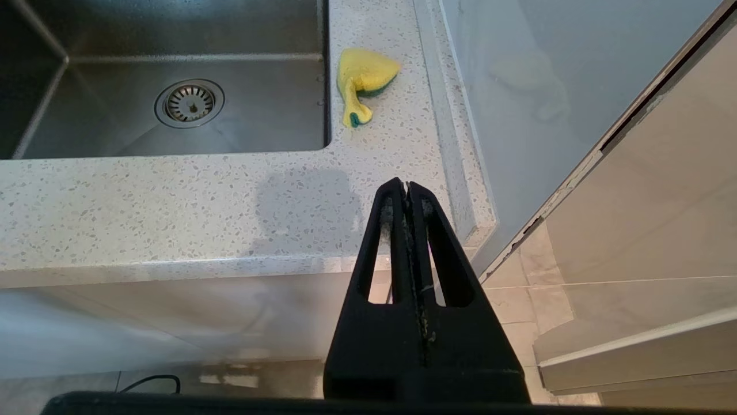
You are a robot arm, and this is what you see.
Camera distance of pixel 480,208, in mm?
290 mm or so.

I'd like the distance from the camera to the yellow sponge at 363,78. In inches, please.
Estimated at 14.5 in.

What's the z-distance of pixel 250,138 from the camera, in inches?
Depth: 24.7 in.

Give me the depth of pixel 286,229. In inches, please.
Maybe 12.0 in.

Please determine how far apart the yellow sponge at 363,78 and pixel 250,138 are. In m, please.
Just about 0.324 m.

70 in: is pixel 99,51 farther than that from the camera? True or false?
false

